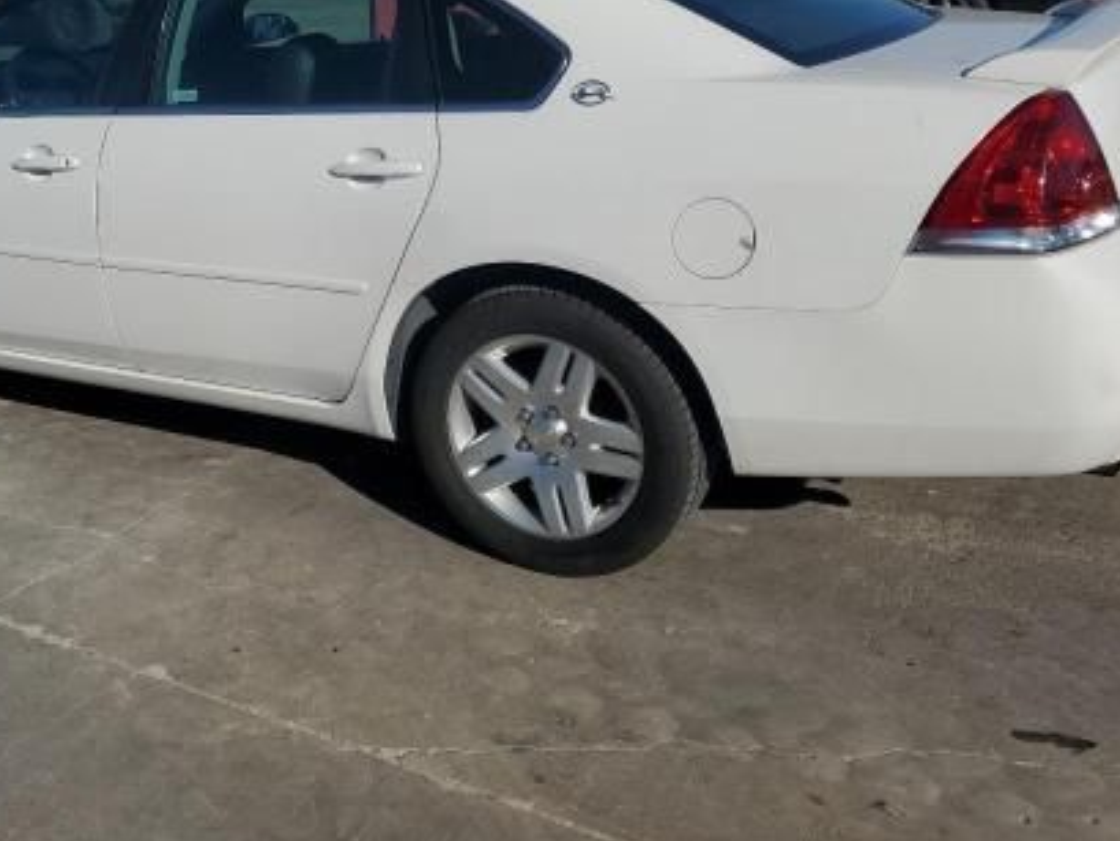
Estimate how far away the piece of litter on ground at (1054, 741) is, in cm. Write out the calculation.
Edges: (1011, 730), (1095, 748)
True size ≈ 16.6 cm
Apparent size = √((1095 - 1011)² + (748 - 730)²) = 86 px
Focal length ≈ 1500 px
Depth = focal length · true size / apparent size = 1500 · 16.6 / 86 = 289.5 cm
